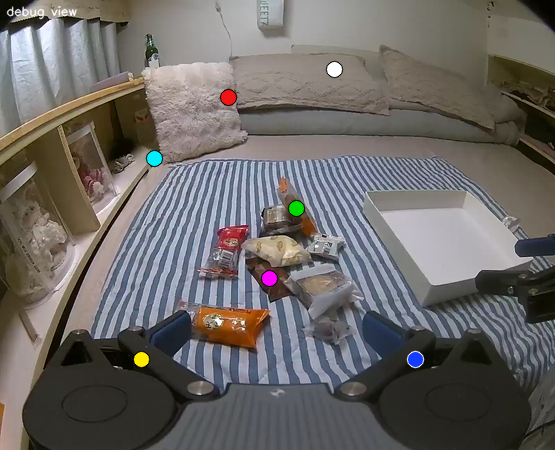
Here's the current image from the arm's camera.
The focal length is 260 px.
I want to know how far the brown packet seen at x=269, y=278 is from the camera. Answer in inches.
16 in.
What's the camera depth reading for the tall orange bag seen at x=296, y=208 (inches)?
18 in.
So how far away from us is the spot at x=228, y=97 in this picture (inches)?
32 in.
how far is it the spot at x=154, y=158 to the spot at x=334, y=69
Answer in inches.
34 in.
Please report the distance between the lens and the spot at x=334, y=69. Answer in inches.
37 in.
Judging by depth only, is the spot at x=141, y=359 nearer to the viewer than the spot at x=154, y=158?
Yes.
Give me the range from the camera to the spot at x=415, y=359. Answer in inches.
3 in.
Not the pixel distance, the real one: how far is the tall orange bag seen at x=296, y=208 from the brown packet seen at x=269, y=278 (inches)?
5 in.
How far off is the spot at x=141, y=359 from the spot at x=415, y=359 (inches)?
3 in.
